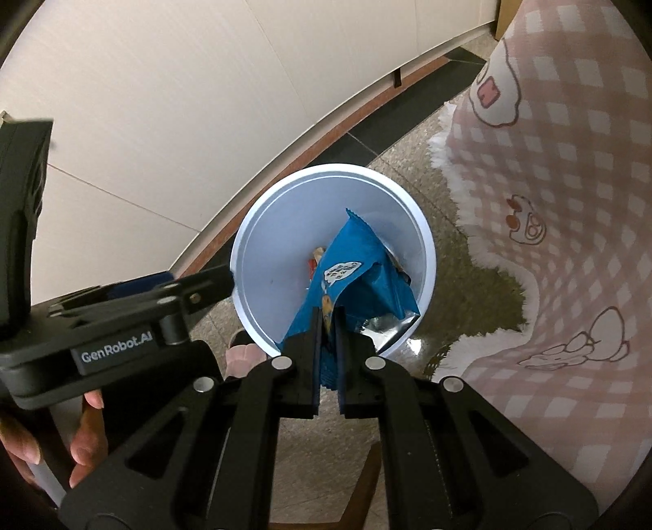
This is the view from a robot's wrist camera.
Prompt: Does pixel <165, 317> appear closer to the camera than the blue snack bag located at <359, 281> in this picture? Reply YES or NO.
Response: YES

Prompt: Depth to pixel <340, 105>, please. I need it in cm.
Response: The camera is 54.2 cm from pixel <340, 105>.

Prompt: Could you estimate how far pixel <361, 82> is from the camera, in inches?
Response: 19.9 in from the camera.

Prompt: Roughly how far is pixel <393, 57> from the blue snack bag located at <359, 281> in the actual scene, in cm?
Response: About 64.5 cm apart.

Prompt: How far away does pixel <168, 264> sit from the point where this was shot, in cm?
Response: Approximately 55.2 cm.

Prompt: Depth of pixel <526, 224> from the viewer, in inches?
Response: Estimated at 6.9 in.

